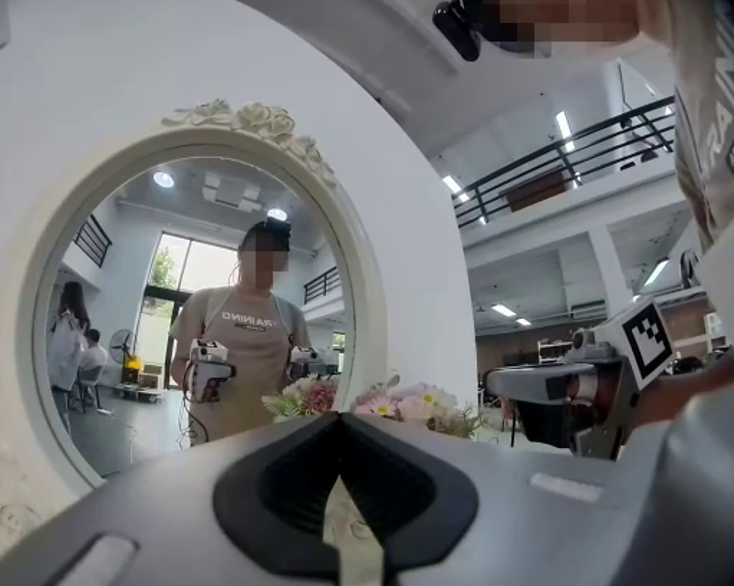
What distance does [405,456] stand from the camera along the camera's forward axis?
0.059 m

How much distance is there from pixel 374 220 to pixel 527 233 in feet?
8.391

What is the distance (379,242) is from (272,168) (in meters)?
0.247

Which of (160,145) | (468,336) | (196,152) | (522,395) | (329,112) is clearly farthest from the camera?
(468,336)

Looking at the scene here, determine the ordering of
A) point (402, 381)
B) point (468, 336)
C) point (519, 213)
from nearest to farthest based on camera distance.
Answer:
1. point (402, 381)
2. point (468, 336)
3. point (519, 213)

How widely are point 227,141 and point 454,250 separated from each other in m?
0.811

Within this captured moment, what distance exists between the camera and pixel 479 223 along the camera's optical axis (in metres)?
2.771

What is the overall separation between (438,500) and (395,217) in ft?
1.788

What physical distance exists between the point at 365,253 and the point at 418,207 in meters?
0.395

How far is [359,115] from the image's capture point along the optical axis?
1.943ft

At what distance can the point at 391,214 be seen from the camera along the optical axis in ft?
1.691

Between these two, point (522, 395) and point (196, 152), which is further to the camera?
point (196, 152)

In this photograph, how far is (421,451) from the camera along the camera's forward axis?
60mm

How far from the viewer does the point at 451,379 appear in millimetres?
576

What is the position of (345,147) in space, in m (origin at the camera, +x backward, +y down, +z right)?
(-0.457, -0.340, -0.041)

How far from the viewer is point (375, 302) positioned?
0.364 meters

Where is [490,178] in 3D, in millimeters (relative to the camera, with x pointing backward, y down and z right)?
(-2759, -1611, 1759)

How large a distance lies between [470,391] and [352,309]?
1.944 feet

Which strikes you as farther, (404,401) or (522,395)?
(404,401)

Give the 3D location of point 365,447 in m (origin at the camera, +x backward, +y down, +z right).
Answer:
(-0.075, 0.062, 0.001)

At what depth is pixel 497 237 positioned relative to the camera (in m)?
2.454

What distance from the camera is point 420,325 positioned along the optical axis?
494 millimetres
